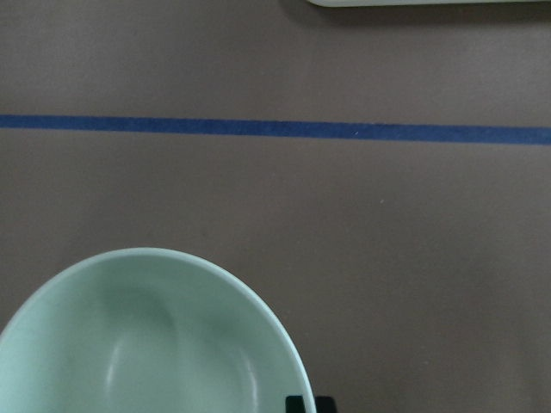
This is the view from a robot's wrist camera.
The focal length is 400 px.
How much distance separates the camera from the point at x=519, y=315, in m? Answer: About 0.192m from the camera.
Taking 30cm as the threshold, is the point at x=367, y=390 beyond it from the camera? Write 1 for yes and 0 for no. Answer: 0
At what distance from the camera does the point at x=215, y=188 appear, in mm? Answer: It's 232mm away.
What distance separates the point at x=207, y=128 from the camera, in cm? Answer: About 23.9cm.
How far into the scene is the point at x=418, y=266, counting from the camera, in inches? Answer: Looks like 8.0in.
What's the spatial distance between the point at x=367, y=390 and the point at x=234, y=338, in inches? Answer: approx 2.8in
